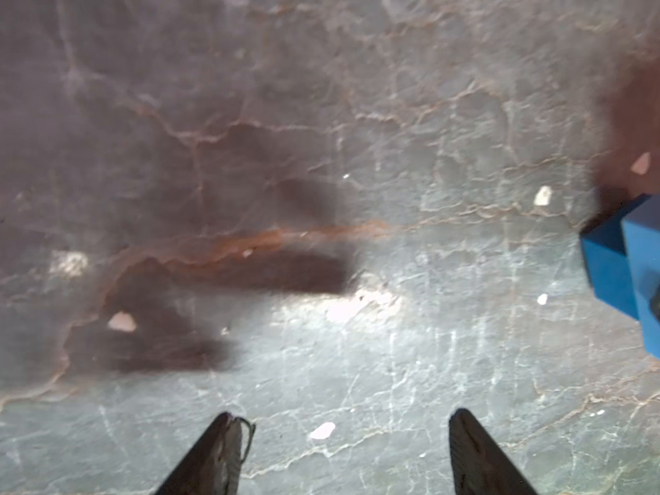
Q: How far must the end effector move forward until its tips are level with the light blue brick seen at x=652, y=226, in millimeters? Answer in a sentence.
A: In the gripper's forward direction, the gap from the tips to the light blue brick seen at x=652, y=226 measures 37 millimeters.
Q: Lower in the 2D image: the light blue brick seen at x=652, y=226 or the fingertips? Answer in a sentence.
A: In the 2D image, the fingertips appear lower than the light blue brick seen at x=652, y=226.
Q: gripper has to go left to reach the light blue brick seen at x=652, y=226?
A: no
